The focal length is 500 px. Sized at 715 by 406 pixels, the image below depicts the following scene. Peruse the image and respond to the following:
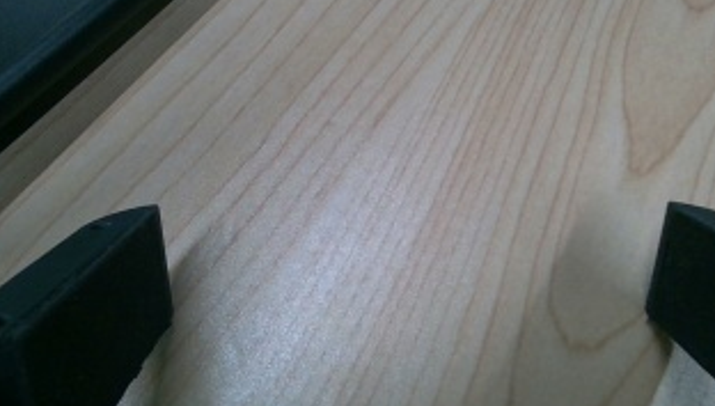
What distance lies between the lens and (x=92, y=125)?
0.422ft

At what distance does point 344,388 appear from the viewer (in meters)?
0.10

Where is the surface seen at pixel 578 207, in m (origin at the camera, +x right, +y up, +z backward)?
(0.053, -0.001, -0.119)

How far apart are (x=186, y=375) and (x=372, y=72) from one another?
8.8 cm

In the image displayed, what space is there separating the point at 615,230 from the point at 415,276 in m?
0.05

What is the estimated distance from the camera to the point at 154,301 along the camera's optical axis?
0.08 meters

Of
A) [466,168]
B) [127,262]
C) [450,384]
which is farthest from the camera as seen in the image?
[466,168]

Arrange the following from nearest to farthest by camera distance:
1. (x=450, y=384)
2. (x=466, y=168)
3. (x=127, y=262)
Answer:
(x=127, y=262) → (x=450, y=384) → (x=466, y=168)

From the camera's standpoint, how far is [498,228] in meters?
0.12

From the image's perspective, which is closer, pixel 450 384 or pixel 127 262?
pixel 127 262

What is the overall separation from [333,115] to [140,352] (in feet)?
0.24

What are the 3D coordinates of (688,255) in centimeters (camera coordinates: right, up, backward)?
(5.6, -0.9, -8.3)

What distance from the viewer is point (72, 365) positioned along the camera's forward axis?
63 mm

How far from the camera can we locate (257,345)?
0.10 meters

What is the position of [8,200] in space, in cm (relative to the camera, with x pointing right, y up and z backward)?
(-8.5, 0.1, -12.0)

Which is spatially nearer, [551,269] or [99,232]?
[99,232]

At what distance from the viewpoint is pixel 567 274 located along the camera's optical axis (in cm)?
11.2

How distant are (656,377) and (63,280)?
0.11 meters

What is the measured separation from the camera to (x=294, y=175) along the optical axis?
122 mm

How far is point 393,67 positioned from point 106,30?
0.252 ft

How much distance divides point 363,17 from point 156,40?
2.35 inches

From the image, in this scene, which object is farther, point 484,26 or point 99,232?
point 484,26

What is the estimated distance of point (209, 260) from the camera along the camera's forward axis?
0.11m
